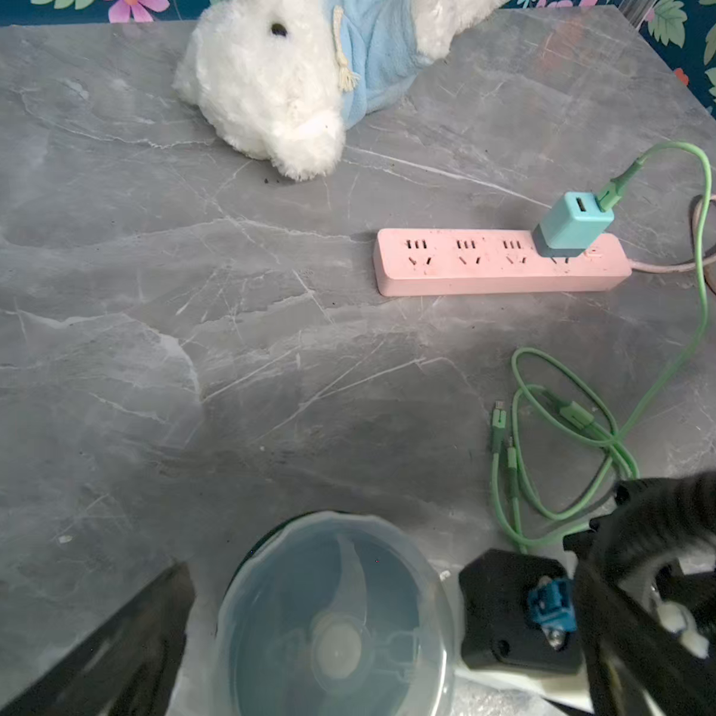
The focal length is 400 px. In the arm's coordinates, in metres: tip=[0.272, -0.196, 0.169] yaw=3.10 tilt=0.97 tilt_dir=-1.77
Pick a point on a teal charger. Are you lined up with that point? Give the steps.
Teal charger: at (573, 222)
Spot straight below the gripper: (326, 586)
Gap right in the picture ~ 0.162 m
Gap up in the picture ~ 0.227 m
Picture right, in the arm's axes = (cos(yaw), sin(yaw)) = (cos(3.10), sin(3.10)) = (-0.999, 0.042)
Picture up, in the arm's axes = (-sin(yaw), cos(yaw)) = (-0.042, -0.999)
Move = gap right * picture right + gap up * picture up = 0.162 * (-0.999, 0.042) + 0.227 * (-0.042, -0.999) = (-0.171, -0.220) m
Goal = tip + move = (0.272, -0.196) + (-0.171, -0.220) = (0.101, -0.416) m
Length of the move = sqrt((-0.171)**2 + (-0.220)**2) = 0.279 m
Lined up (within 0.02 m)? 0.279 >= 0.02, so no
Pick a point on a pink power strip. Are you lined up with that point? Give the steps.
Pink power strip: at (430, 262)
Spot straight below the gripper: (326, 586)
Gap right in the picture ~ 0.060 m
Gap up in the picture ~ 0.207 m
Picture right, in the arm's axes = (cos(yaw), sin(yaw)) = (cos(3.10), sin(3.10)) = (-0.999, 0.042)
Picture up, in the arm's axes = (-sin(yaw), cos(yaw)) = (-0.042, -0.999)
Move = gap right * picture right + gap up * picture up = 0.060 * (-0.999, 0.042) + 0.207 * (-0.042, -0.999) = (-0.069, -0.204) m
Goal = tip + move = (0.272, -0.196) + (-0.069, -0.204) = (0.203, -0.400) m
Length of the move = sqrt((-0.069)**2 + (-0.204)**2) = 0.215 m
Lined up (within 0.02 m)? 0.215 >= 0.02, so no
